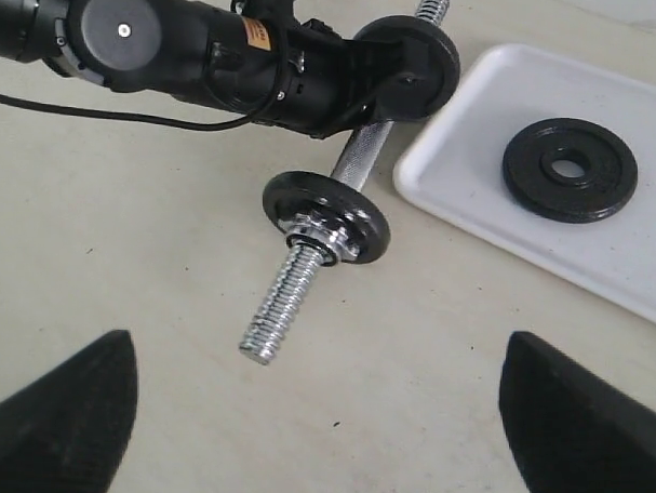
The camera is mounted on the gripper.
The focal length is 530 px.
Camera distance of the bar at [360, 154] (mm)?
373 millimetres

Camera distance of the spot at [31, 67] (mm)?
570 millimetres

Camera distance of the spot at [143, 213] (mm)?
450 millimetres

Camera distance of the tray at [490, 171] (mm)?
431 millimetres

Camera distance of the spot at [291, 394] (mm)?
357 millimetres

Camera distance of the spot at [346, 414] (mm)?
346 millimetres

